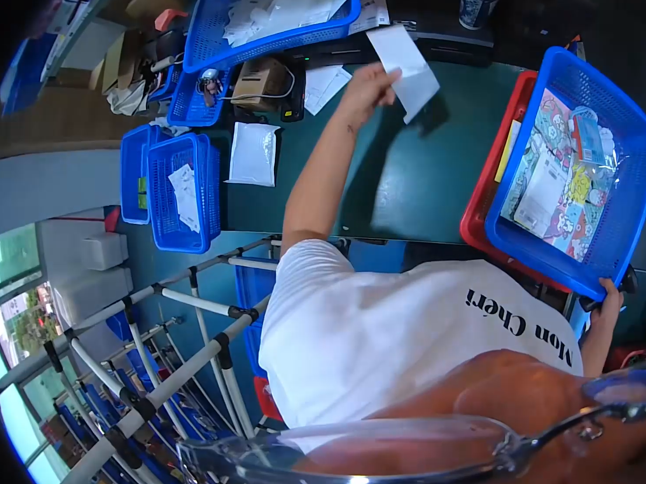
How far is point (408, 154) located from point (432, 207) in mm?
150

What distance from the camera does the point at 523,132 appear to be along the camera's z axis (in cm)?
33.7

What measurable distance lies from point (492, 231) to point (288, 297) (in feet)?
1.113

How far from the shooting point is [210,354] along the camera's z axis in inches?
19.21

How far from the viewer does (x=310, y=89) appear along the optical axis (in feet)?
2.223

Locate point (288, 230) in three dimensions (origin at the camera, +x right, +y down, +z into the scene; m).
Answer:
(-0.056, -0.018, 0.439)

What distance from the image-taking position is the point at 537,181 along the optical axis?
1.265 feet

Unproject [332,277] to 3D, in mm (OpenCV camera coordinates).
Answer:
(9, 34, 265)

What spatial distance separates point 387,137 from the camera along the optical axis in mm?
636

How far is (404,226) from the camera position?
0.681m

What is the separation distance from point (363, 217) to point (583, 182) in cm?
56.0

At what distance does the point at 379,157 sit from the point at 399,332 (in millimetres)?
542

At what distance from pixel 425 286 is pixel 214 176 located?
2.429ft

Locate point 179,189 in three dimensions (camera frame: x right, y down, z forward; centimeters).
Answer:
(-50.4, -17.8, 83.3)

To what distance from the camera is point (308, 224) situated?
437 millimetres

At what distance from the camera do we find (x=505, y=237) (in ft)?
1.335

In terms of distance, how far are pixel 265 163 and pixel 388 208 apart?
36.2 centimetres

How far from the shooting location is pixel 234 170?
30.98 inches
